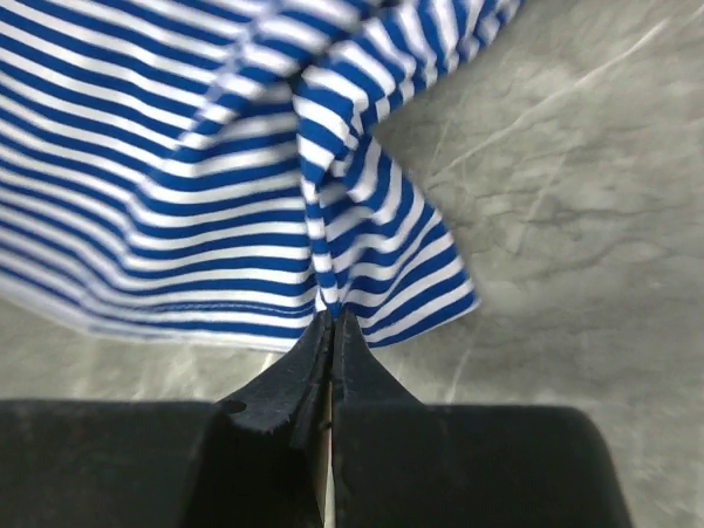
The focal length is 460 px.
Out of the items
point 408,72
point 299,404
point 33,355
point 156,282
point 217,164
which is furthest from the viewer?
point 33,355

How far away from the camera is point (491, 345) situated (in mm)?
179

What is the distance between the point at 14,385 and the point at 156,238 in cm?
12.2

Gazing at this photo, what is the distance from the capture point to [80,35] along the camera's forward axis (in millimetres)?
180

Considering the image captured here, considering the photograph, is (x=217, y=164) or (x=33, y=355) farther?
(x=33, y=355)

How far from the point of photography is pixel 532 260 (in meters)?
0.170

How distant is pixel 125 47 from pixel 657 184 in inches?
8.01

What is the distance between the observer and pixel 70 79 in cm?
18.4

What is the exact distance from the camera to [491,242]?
0.564 ft

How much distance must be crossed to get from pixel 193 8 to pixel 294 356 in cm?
14.2

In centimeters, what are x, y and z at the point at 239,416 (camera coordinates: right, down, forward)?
(-1.7, 2.3, 6.8)

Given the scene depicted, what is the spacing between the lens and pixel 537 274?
0.560 ft

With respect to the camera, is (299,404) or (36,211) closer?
(299,404)

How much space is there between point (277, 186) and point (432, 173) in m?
0.059

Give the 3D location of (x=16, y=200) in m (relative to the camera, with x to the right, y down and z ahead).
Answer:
(-0.148, -0.028, 0.201)

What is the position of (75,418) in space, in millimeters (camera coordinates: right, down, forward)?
(-20, 11, 33)

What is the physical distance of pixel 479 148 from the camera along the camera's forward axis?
167 millimetres

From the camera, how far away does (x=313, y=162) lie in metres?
0.153

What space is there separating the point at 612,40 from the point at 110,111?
18.8cm

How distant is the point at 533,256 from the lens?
0.557ft

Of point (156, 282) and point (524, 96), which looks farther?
point (156, 282)

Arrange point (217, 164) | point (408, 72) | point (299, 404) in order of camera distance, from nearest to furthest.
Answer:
point (299, 404) < point (408, 72) < point (217, 164)

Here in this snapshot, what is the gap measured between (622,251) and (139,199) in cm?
18.6
